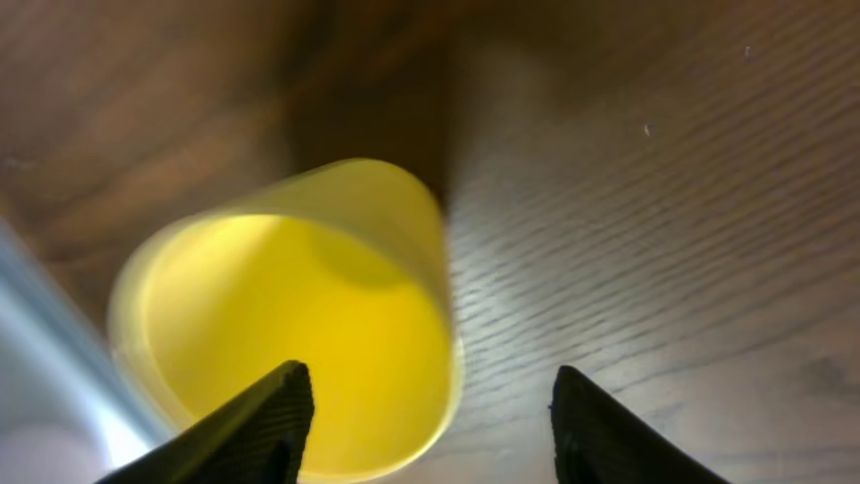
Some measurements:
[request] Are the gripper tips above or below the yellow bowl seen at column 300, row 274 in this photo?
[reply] below
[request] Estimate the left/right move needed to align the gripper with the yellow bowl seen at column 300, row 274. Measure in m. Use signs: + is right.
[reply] -0.044
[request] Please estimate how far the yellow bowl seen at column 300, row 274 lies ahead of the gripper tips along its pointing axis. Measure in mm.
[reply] 62
